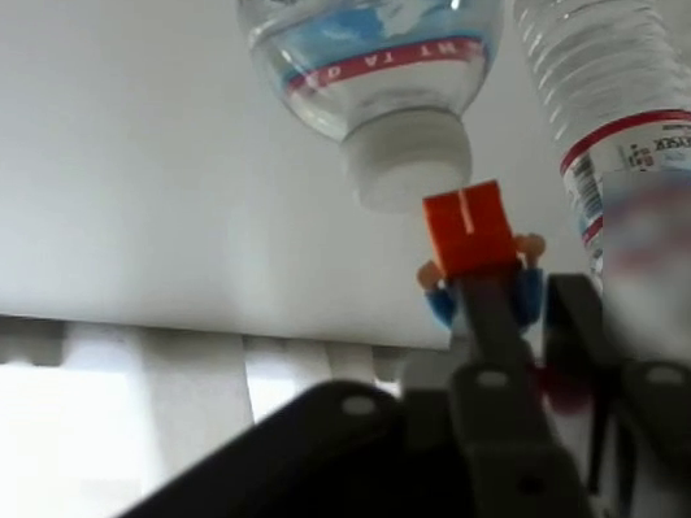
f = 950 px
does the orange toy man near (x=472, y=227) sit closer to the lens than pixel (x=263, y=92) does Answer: Yes
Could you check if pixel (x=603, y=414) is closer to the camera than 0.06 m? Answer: No
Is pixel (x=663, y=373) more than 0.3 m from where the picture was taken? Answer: No
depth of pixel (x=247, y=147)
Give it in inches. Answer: 21.4
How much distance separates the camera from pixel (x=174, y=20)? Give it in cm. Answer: 43.7
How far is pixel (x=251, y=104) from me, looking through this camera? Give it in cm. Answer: 50.5
